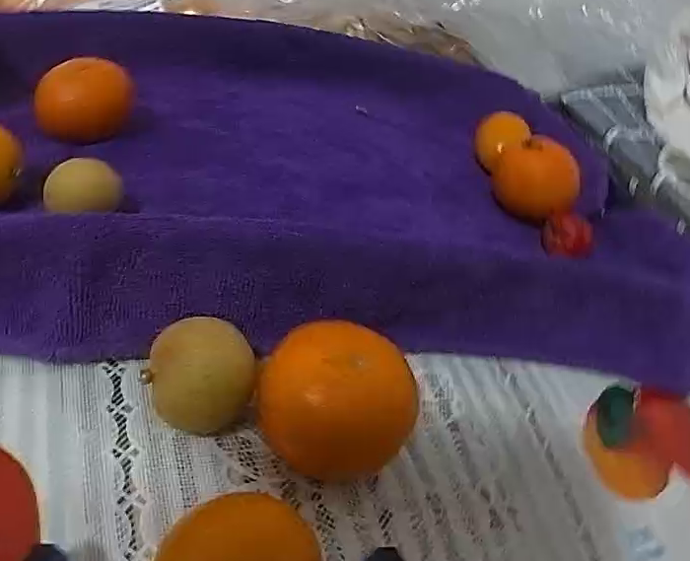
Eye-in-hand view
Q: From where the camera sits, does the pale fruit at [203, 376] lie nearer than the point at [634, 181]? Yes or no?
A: Yes.
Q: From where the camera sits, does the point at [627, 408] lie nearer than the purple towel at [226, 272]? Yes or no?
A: No.
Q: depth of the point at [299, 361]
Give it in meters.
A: 0.137
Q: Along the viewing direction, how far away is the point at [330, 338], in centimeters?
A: 14.2
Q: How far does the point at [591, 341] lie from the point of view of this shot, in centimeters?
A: 20.9
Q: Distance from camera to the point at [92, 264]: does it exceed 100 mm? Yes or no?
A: Yes.
